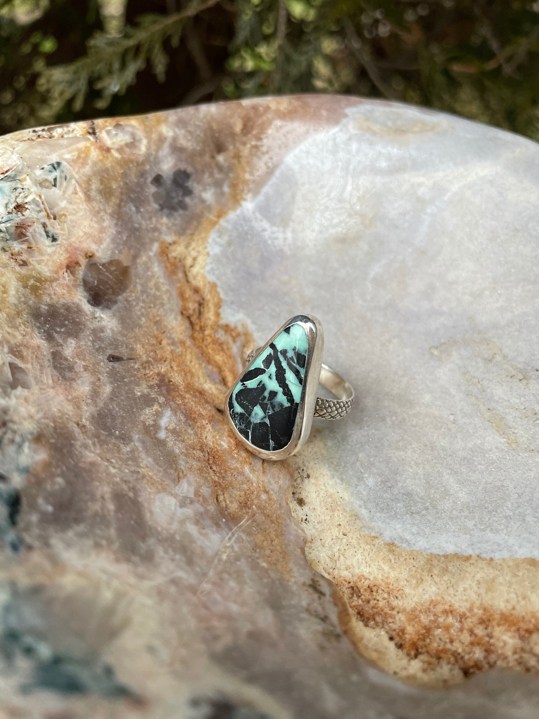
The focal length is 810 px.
What does the bezel setting near (x=306, y=389) measure lengthwise? A rough figure will do. 3 cm
I need the width of the turquoise stone near (x=272, y=391). A rough figure will do. 1 cm
How wide do my fingers need to spread to hold the ring near (x=285, y=391)? A rough figure will do. 2 cm
Looking at this photo, what's the depth of the bezel setting near (x=306, y=389)? A rough figure will do. 15 cm
The turquoise stone near (x=272, y=391), length end to end? A rough figure will do. 2 cm
What does the sterling silver band near (x=330, y=384) measure lengthwise? A rough figure will do. 2 cm
